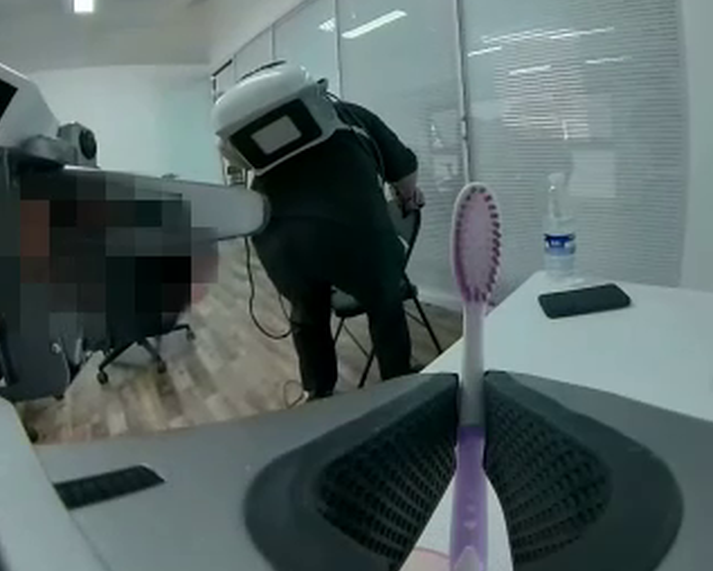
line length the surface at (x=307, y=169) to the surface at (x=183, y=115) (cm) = 450.1
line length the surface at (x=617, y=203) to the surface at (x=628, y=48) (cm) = 67.5
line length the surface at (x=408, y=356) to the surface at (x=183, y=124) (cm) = 467.0
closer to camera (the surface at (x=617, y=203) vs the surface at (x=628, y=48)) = surface at (x=628, y=48)
